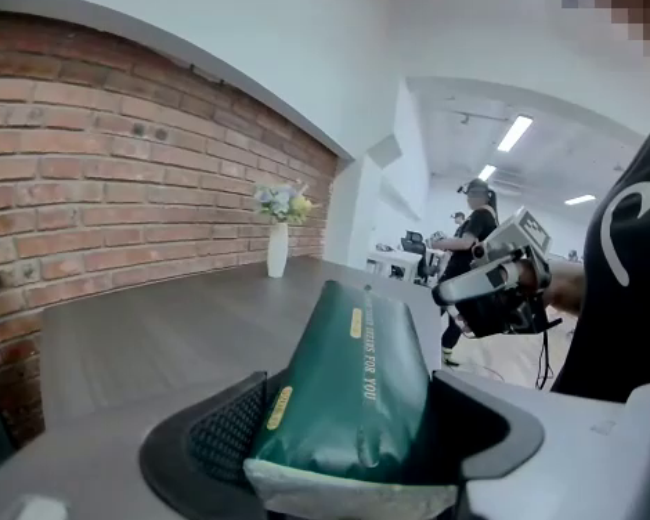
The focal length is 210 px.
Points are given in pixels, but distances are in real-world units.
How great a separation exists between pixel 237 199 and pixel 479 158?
5028 millimetres

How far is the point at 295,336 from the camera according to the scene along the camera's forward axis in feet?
1.377

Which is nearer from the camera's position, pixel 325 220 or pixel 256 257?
pixel 256 257

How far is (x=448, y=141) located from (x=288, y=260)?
13.584 ft

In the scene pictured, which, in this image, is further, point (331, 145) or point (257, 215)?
point (331, 145)

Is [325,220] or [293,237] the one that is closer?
[293,237]

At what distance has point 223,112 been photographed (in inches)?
24.06

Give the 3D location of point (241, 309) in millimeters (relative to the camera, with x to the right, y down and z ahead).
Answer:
(-212, 121, 502)

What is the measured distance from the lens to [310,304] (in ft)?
1.929

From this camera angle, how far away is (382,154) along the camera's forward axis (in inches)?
52.26

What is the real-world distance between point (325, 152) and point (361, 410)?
1.319 meters

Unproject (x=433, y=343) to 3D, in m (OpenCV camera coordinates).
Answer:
(0.263, 0.203, 0.441)

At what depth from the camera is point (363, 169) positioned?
125.7 cm

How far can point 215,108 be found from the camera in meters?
0.581

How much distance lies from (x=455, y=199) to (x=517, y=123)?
8.231ft

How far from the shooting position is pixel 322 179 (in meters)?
1.242

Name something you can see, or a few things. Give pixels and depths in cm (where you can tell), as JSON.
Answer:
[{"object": "brick wall", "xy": [109, 190]}, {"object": "packet", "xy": [353, 383], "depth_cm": 9.4}]

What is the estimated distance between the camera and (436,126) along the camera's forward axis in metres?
3.004
